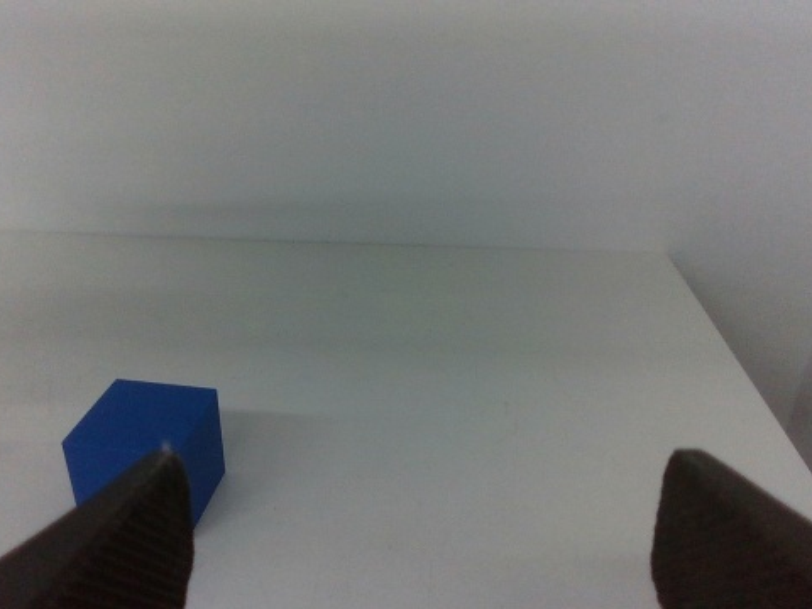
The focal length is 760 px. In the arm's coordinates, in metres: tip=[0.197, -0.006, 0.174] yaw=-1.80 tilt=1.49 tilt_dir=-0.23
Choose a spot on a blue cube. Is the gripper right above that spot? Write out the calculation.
Blue cube: pixel (144, 416)
Spot straight below the gripper: below the image
Offset right in the image ≈ -0.112 m
Offset up in the image ≈ 0.197 m
Image right, in the arm's axes = (cos(yaw), sin(yaw)) = (cos(-1.80), sin(-1.80)) = (-0.227, -0.974)
Image up, in the arm's axes = (-sin(yaw), cos(yaw)) = (0.974, -0.227)
Move = offset right × image right + offset up × image up = -0.112 × (-0.227, -0.974) + 0.197 × (0.974, -0.227) = (0.217, 0.064) m
New position = tip + move = (0.197, -0.006) + (0.217, 0.064) = (0.414, 0.058) m
Distance to move = √(0.217² + 0.064²) = 0.226 m
Lined up (within 0.02 m)? 0.226 ≥ 0.02, so no
